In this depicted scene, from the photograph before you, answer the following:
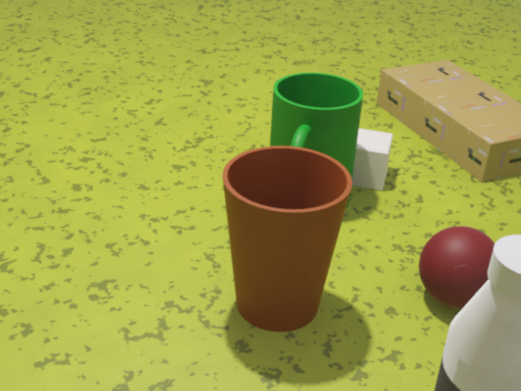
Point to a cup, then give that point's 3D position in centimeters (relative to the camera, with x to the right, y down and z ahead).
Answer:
(280, 239), at (1.2, 2.6, 44.9)

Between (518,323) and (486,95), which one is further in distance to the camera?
(486,95)

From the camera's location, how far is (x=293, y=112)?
572 millimetres

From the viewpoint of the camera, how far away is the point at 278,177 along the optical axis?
0.51 meters

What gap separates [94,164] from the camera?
0.67 meters

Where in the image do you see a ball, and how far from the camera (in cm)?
(455, 265), 49.7 cm

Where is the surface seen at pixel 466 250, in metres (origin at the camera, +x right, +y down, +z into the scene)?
(0.136, 0.036, 0.498)

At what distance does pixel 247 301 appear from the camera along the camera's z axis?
0.49 metres

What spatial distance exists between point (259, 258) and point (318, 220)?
4.6 centimetres

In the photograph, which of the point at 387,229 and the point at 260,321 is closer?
the point at 260,321

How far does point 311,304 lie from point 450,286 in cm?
9.3

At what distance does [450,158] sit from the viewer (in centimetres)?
71.5

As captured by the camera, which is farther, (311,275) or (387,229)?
(387,229)

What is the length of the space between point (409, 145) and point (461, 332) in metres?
0.42

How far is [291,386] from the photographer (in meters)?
0.46

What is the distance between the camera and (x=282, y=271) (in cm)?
46.6

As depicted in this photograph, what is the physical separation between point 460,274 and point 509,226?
0.484 ft

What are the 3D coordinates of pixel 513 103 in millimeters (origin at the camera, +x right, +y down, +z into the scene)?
(246, -90, 735)

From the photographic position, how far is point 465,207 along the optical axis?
0.64 metres
